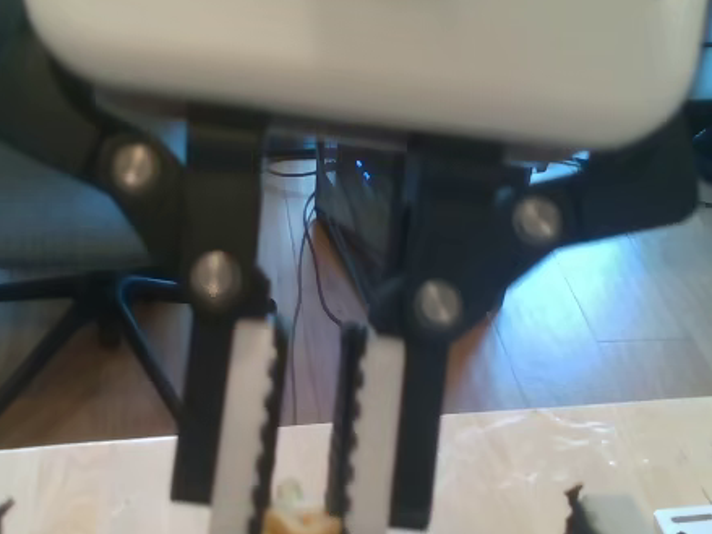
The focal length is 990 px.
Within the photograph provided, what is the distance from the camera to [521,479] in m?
0.696

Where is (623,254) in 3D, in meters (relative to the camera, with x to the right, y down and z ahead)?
(0.545, -0.027, 2.060)

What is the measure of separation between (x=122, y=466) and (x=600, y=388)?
1.210 metres

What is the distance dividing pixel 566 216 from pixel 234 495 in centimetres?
6.6

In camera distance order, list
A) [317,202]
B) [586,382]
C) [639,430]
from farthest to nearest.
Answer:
[317,202] → [586,382] → [639,430]

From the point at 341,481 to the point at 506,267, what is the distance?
0.141 ft

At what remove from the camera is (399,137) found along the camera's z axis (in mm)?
139

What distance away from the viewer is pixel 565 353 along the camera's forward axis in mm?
1812

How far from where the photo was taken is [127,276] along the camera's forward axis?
162.6 centimetres

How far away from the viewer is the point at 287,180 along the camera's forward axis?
85.68 inches

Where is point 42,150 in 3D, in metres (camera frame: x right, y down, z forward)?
(-0.046, -0.017, 0.142)

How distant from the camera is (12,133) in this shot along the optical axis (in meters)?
0.141

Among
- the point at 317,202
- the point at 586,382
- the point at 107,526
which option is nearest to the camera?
the point at 107,526

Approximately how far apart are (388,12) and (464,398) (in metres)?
1.608

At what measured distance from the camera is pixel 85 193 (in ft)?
4.401

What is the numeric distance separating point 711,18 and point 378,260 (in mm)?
1065

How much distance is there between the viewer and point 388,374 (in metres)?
0.154

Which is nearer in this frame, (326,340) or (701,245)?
(326,340)

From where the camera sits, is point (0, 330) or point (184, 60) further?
point (0, 330)

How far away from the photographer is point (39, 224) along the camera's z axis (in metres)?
1.282

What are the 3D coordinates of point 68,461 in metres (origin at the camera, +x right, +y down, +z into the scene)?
(-0.201, 0.136, 0.687)

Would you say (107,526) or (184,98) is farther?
(107,526)

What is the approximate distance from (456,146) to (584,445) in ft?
2.033
